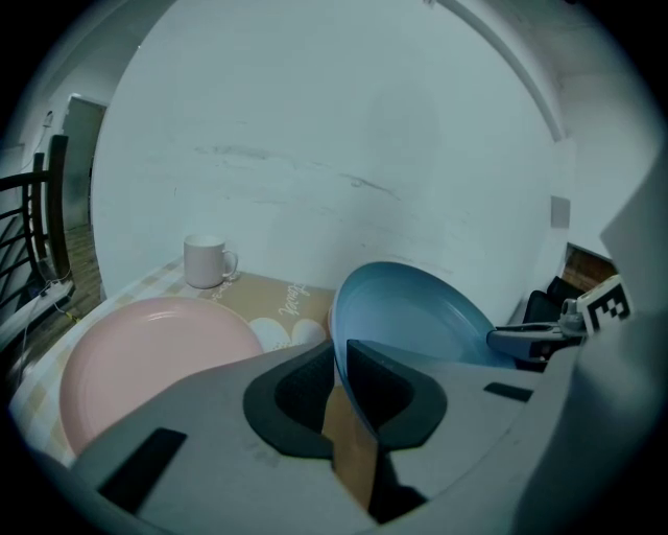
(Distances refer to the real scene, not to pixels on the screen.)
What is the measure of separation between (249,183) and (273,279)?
0.237 m

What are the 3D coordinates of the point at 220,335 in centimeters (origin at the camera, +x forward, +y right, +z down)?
(18.7, -17.0, 10.3)

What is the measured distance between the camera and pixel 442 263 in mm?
460

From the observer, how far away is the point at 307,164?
0.311 metres

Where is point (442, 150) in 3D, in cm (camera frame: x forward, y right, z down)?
(33.3, 29.2, -31.9)

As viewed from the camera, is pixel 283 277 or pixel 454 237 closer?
pixel 283 277

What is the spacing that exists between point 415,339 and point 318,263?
286 mm

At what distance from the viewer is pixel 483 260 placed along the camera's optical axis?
49.7 cm

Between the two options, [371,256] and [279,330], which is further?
[371,256]

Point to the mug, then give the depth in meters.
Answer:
(208, 259), 0.245 meters

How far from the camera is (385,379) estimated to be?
68mm

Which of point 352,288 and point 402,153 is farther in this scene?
point 402,153

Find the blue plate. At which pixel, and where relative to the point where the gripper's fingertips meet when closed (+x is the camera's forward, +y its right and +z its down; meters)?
(412,324), offset (0.062, 0.083, 0.018)

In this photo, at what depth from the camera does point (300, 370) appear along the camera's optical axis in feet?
0.232

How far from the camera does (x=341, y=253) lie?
39.5 cm

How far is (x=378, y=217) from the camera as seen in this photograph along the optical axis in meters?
0.377

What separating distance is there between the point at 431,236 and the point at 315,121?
0.427m

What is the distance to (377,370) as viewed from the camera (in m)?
0.074

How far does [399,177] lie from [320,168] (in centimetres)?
19.4
